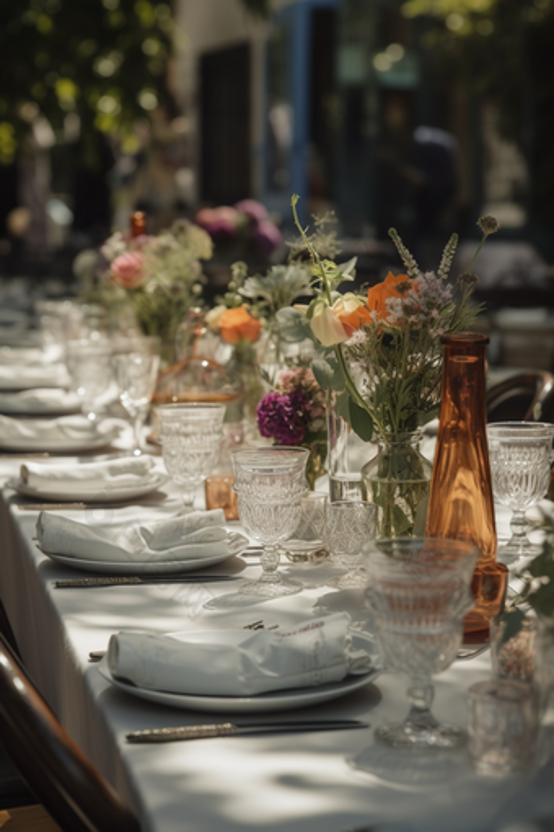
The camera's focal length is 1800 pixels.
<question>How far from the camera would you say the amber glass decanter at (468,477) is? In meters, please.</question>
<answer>Estimated at 1.869 meters.</answer>
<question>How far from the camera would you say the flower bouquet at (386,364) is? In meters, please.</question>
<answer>Estimated at 1.970 meters.</answer>
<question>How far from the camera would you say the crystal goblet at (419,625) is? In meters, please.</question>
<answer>Estimated at 1.492 meters.</answer>
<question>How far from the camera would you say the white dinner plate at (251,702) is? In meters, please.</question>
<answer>Estimated at 1.573 meters.</answer>
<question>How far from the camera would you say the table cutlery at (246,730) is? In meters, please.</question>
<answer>Estimated at 1.553 meters.</answer>
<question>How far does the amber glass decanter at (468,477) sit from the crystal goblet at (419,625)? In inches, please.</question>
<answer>~15.8 inches</answer>
